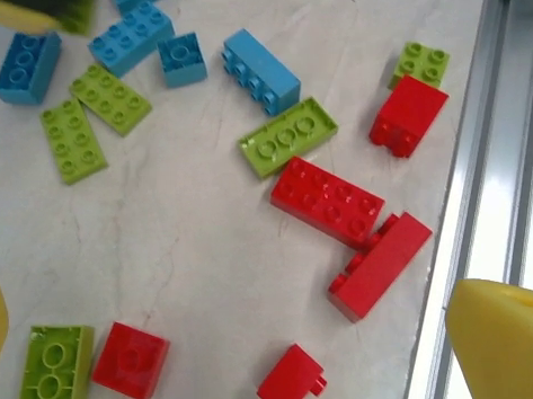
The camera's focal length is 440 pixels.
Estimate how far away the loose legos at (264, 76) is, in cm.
31.7
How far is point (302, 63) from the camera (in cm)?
34.4
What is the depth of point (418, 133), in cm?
27.4
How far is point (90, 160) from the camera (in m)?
0.311
